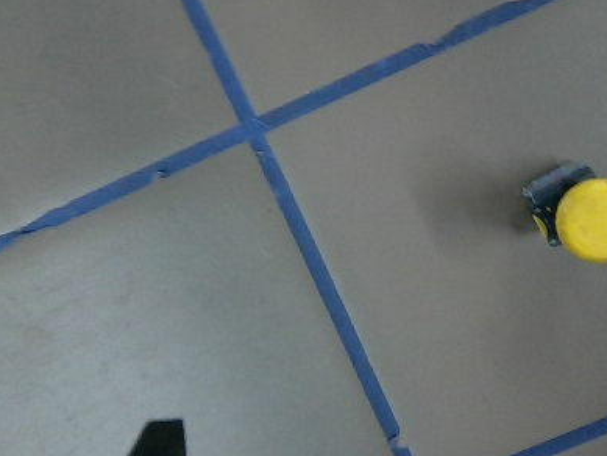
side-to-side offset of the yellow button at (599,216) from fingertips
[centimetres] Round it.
Right 10 cm
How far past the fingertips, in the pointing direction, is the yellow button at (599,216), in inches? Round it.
Around 7 in
